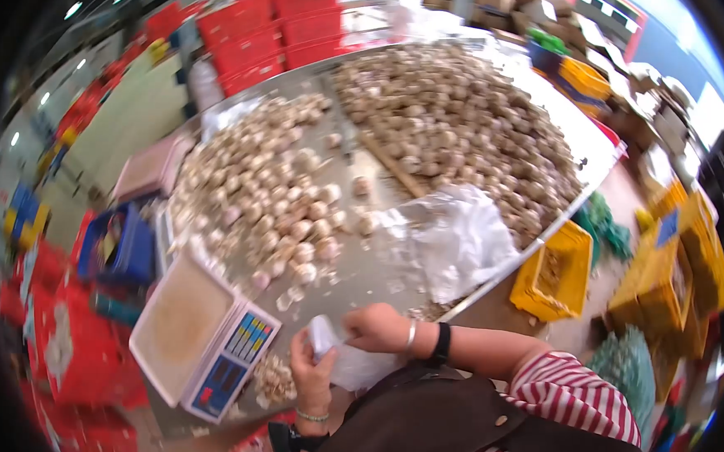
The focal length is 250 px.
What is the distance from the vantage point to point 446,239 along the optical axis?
608 mm

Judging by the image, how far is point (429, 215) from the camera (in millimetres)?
650

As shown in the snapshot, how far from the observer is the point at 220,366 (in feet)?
1.406

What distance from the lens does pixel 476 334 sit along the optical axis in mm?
330

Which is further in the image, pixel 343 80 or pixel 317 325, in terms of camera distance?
pixel 343 80

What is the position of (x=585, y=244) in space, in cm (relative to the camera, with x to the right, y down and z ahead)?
(134.8, 10.1, 108.5)

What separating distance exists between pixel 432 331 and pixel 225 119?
1034 mm

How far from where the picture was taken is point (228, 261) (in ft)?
2.082

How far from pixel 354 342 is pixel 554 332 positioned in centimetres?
144.1

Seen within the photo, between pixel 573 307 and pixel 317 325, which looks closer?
pixel 317 325

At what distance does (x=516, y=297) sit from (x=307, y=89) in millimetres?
1481

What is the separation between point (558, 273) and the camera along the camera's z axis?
121.1 cm

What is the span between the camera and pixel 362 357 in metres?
0.394

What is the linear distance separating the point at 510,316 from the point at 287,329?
119.9 centimetres

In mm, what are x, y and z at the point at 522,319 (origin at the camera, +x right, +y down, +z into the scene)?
(912, 528, 1164)

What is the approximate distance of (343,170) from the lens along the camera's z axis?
78.0 cm

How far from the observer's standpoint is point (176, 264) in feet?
1.563

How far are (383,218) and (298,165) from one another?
1.080 ft

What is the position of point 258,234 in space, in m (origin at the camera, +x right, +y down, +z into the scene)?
(-0.272, 0.021, 0.631)

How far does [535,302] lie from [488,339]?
1022 millimetres
